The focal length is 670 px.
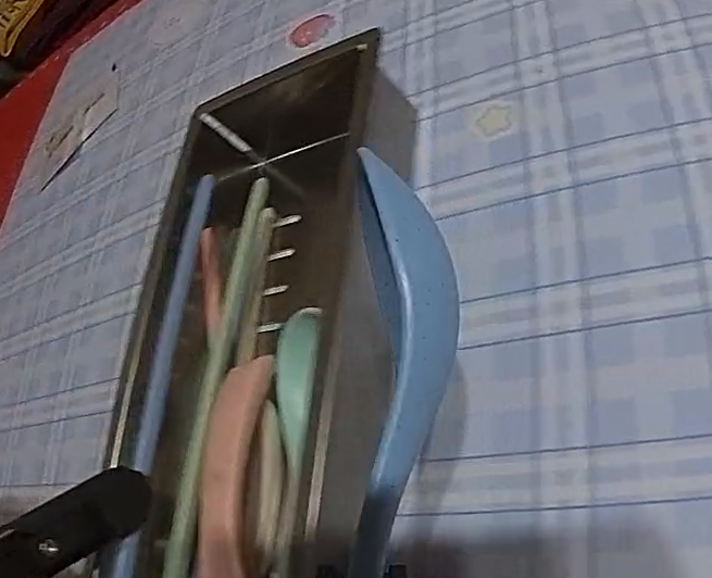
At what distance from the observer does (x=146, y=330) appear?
235 millimetres

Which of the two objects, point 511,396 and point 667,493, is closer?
point 667,493

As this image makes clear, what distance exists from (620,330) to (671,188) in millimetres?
49

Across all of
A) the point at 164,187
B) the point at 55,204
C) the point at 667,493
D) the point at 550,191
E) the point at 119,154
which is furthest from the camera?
the point at 55,204

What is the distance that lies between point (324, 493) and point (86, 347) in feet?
0.702

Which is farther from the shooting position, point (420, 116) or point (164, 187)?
point (164, 187)

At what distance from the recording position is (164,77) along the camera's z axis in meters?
0.420

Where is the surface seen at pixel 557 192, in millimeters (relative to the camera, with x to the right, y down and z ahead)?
(64, -32, 208)

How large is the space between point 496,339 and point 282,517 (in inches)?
3.29

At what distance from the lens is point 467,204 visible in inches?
8.91

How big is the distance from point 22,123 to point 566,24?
540mm

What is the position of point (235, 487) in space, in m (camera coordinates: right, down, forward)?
(-0.036, 0.057, 0.188)

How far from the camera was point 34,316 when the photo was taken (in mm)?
385

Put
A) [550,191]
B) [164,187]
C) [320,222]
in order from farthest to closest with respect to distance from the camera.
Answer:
[164,187]
[320,222]
[550,191]

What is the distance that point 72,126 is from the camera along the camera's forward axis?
47.7 cm

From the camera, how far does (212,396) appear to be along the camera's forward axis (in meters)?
0.223

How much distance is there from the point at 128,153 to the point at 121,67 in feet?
0.422

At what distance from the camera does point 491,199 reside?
0.728ft

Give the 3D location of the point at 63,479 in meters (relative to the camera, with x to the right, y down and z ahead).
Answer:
(-0.144, 0.089, 0.295)

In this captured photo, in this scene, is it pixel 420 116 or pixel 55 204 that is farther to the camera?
pixel 55 204

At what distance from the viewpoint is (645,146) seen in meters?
0.197

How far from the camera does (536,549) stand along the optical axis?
16.1 centimetres
